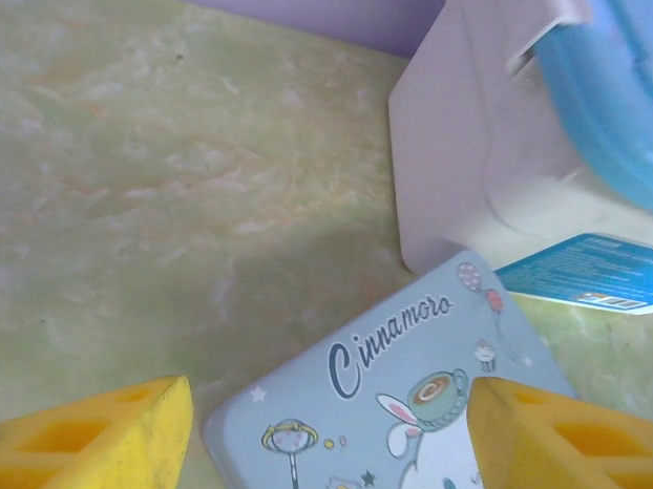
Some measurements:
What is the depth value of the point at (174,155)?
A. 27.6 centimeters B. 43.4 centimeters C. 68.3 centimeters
A.
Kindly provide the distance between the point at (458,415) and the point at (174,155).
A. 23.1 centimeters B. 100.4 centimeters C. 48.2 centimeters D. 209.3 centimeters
A.
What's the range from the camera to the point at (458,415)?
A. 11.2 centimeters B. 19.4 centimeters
B.
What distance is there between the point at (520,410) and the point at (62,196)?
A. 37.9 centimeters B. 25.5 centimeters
B.
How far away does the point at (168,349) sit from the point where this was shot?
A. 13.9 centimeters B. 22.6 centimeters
B.
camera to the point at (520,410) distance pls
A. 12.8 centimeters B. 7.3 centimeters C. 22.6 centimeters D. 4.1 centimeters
B.
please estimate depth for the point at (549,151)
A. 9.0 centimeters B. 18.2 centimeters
B.
